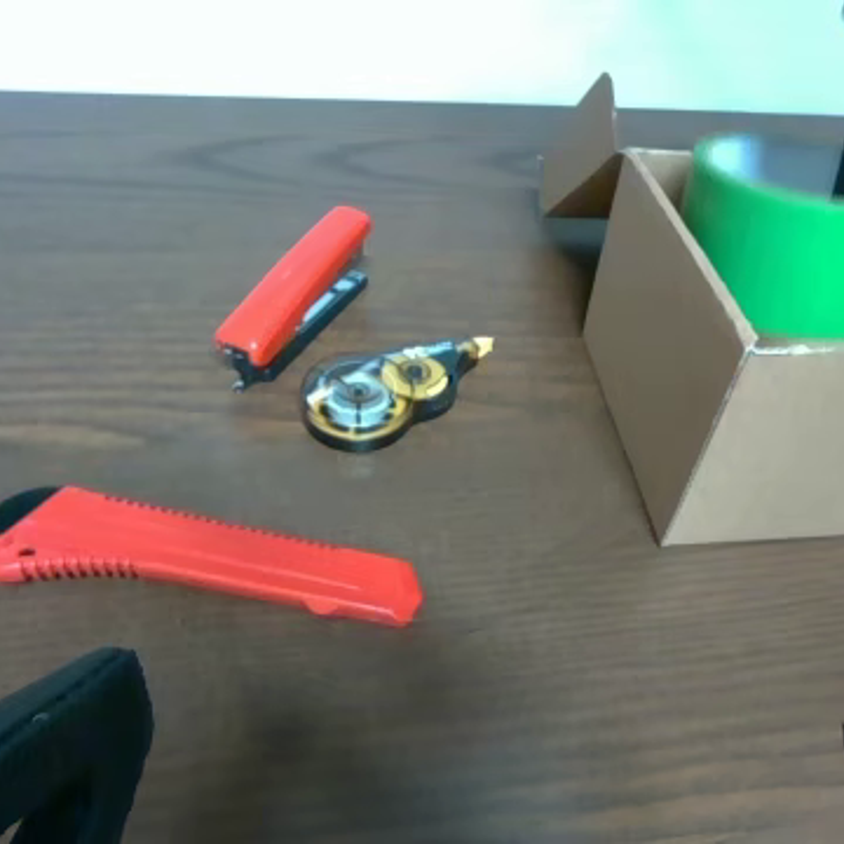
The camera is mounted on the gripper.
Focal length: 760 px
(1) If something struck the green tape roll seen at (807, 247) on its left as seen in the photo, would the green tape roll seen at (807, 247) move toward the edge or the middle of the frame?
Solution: the edge
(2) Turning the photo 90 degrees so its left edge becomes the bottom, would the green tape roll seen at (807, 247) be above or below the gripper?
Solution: above
